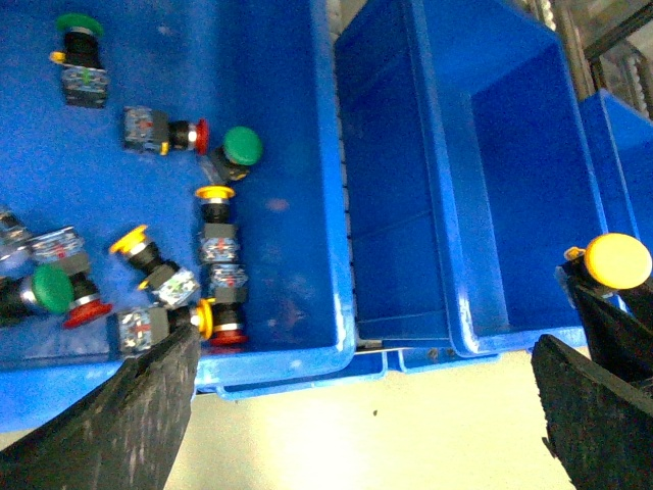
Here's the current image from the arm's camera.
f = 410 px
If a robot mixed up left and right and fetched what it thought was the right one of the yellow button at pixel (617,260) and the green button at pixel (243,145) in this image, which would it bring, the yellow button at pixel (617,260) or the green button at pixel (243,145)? The green button
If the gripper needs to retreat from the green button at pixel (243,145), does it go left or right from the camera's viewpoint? Right
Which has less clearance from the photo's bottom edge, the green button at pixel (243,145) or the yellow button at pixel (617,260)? The yellow button
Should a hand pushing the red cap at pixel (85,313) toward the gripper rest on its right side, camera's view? No
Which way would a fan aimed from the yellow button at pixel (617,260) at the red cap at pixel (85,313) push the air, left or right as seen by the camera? Left
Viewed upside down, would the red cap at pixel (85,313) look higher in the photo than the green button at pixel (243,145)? Yes
